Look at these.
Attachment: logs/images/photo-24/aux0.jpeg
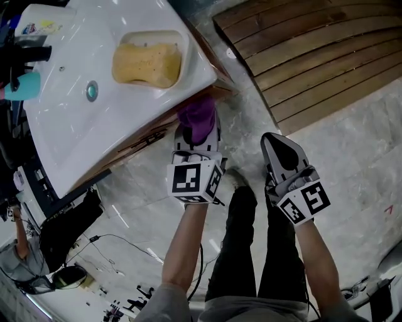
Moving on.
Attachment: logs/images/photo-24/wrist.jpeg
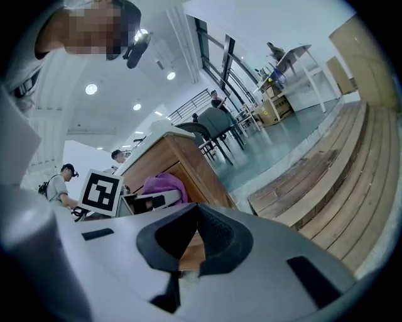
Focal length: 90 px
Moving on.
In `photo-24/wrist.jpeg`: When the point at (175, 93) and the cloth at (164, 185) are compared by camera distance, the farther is the point at (175, 93).
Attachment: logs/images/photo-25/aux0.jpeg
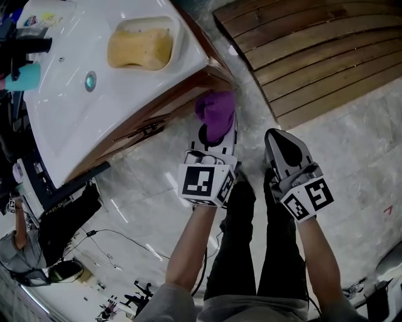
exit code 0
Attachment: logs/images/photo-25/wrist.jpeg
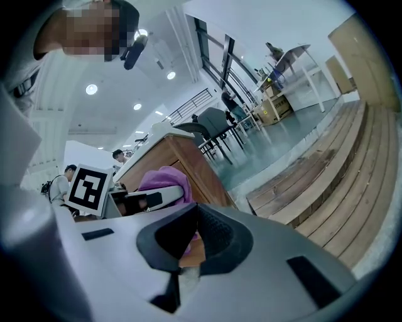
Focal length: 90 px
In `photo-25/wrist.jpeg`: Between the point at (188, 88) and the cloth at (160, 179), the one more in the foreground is the cloth at (160, 179).
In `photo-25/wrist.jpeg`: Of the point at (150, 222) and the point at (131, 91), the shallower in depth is the point at (150, 222).
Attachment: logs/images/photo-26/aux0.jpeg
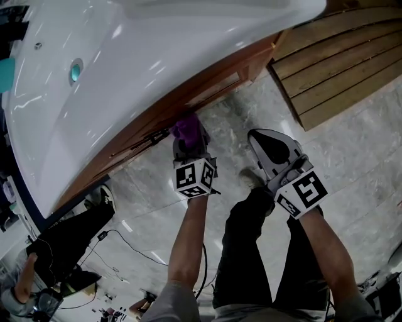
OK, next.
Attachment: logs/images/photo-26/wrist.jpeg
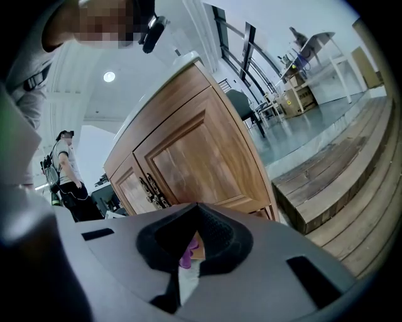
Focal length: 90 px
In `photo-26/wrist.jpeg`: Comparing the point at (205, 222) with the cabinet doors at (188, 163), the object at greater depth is the cabinet doors at (188, 163).
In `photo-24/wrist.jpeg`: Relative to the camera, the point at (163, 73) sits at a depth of 3.80 metres.
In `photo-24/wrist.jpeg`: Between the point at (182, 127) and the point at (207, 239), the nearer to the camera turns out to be the point at (207, 239).
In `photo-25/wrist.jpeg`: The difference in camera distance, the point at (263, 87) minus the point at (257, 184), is 0.78 metres.
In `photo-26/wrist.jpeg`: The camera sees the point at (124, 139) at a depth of 0.26 metres.
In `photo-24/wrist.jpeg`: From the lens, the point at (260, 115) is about 1.75 metres away.
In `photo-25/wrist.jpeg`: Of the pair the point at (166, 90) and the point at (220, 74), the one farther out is the point at (166, 90).
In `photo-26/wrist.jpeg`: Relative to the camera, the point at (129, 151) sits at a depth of 0.26 metres.
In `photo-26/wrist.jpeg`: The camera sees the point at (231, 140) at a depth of 0.17 metres.
